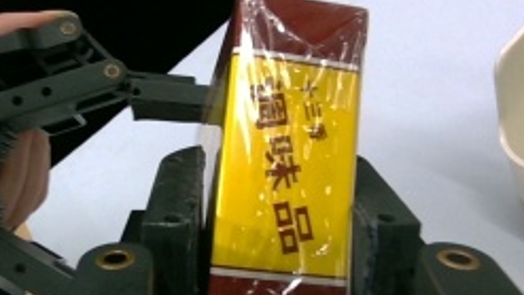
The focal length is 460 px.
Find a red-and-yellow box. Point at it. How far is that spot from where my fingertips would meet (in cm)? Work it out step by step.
Where the fingertips would meet: pixel (257, 181), depth: about 11.2 cm
Red-and-yellow box: pixel (287, 77), depth: about 8.1 cm
Ahead = object depth - fingertip depth = 8.1 - 11.2 = -3.1 cm
Right of the fingertips: about 0.3 cm
Down from the fingertips: about -2.0 cm
Distance = sqrt(ahead^2 + right^2 + down^2) = sqrt((-3.1)^2 + 0.3^2 + (-2.0)^2) = 3.7 cm
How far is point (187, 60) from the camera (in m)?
0.53
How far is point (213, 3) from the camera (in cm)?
156.1
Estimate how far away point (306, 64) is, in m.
0.08
